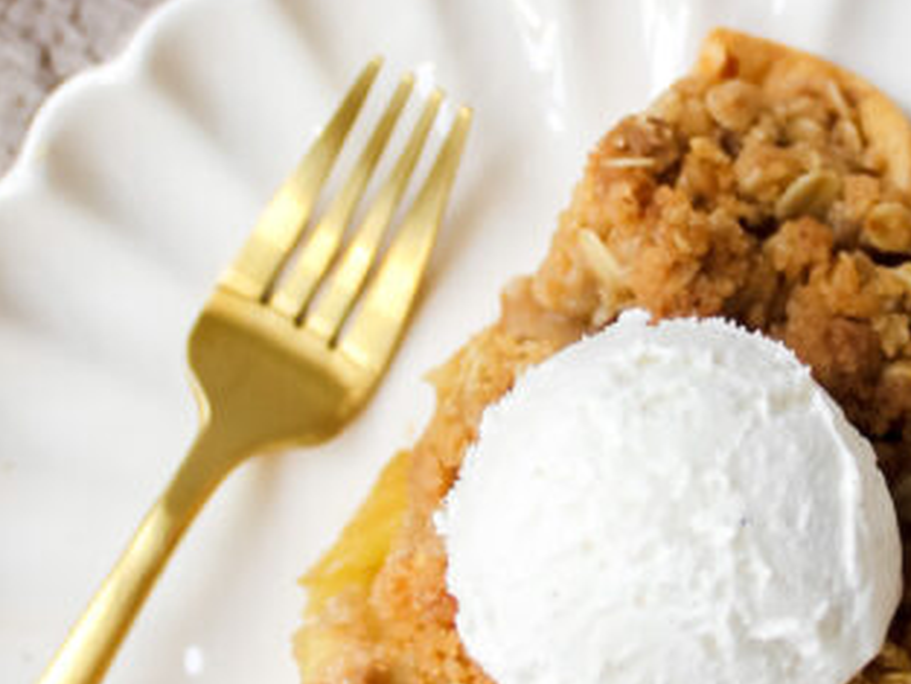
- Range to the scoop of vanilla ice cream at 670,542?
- Depth: 0.412 m.
